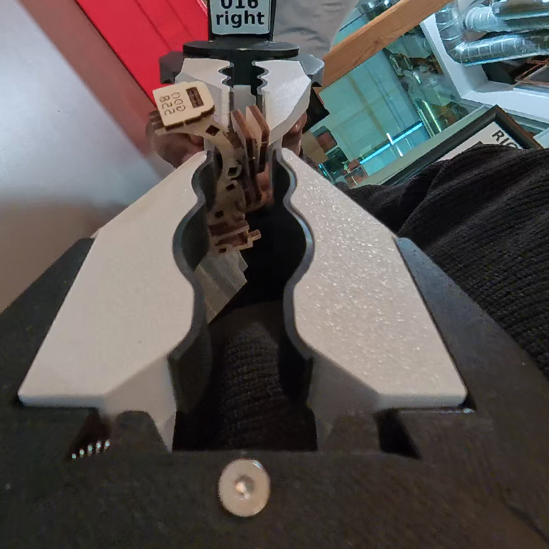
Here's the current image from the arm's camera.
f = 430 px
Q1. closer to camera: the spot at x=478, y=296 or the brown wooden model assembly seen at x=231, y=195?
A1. From the camera's viewpoint, the closer of the spot at x=478, y=296 and the brown wooden model assembly seen at x=231, y=195 is the brown wooden model assembly seen at x=231, y=195.

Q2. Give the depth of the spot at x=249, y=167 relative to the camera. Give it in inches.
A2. The estimated depth of the spot at x=249, y=167 from the camera is 5.6 inches.

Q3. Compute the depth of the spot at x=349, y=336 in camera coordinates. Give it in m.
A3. The spot at x=349, y=336 sits 0.077 metres from the camera.

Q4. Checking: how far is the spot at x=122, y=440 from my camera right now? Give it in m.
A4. The distance between the lens and the spot at x=122, y=440 is 0.062 metres.

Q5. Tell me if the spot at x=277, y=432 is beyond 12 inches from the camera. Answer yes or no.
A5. No

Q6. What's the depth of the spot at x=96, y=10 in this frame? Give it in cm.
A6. The camera sees the spot at x=96, y=10 at a depth of 38.1 centimetres.

